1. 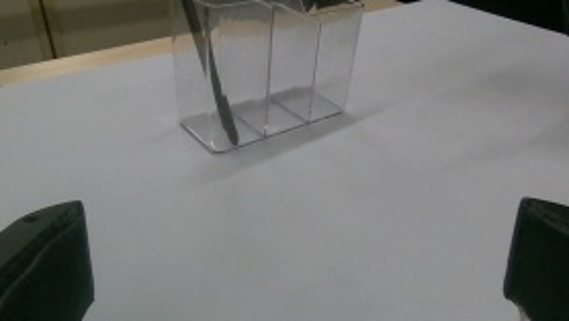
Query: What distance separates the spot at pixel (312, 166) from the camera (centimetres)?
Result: It's 30.5 cm away.
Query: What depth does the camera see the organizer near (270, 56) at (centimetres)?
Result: It's 29.0 cm away.
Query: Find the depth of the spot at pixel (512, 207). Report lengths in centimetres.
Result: 28.4 cm.
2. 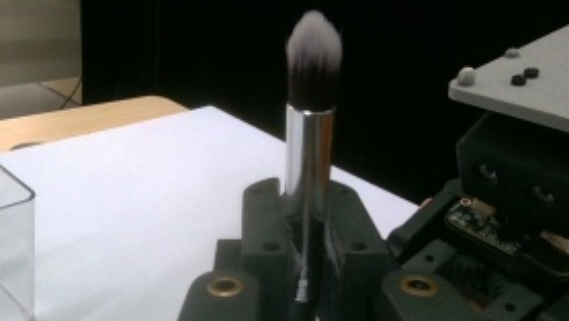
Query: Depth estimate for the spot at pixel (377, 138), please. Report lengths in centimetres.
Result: Maybe 106.4 cm.
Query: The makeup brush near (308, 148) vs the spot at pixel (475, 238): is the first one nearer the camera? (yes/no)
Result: Yes.
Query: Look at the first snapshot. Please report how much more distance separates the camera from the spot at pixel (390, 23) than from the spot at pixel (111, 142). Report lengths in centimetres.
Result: 26.8 cm, approximately.
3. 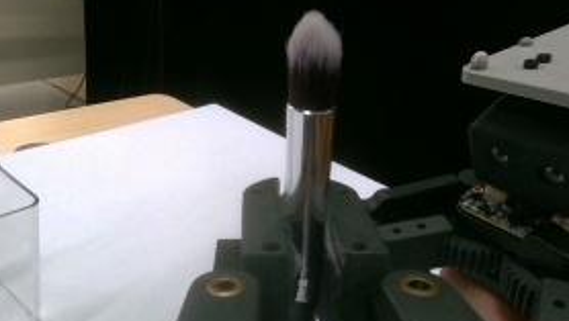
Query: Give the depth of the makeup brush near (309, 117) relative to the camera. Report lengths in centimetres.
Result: 8.1 cm or so.
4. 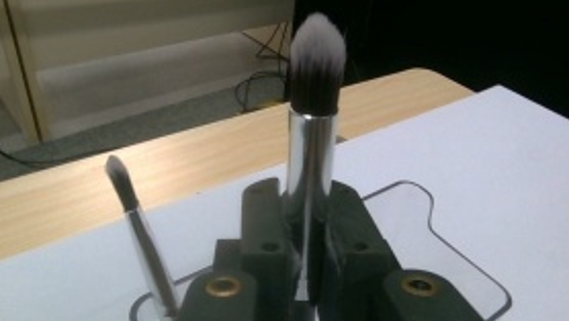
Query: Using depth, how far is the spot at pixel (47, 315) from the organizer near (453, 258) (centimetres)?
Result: Estimated: 25.1 cm.
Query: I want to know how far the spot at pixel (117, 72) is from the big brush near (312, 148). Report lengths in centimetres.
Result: Straight line: 173.2 cm.
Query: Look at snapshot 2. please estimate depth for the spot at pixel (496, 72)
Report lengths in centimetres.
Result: 16.0 cm, roughly.
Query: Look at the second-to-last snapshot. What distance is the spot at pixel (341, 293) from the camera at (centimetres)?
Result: I'd estimate 7.6 cm.
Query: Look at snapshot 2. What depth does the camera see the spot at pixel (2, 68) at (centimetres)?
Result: Somewhere near 147.4 cm.
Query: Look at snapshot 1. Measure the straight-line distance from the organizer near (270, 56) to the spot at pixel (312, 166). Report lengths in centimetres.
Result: They're about 7.8 cm apart.
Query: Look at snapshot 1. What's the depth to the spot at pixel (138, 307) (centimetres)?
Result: The spot at pixel (138, 307) sits about 19.8 cm away.
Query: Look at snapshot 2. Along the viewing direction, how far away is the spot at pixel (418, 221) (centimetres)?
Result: The depth is 18.3 cm.
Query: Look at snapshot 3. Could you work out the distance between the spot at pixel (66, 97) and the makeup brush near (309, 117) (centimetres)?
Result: approx 208.1 cm
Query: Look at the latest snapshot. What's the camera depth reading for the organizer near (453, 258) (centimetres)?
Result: Close to 30.1 cm.
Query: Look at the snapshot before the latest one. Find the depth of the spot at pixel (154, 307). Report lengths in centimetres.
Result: The spot at pixel (154, 307) sits about 27.5 cm away.
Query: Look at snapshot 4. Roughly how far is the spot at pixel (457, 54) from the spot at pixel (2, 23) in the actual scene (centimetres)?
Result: 117.4 cm or so.
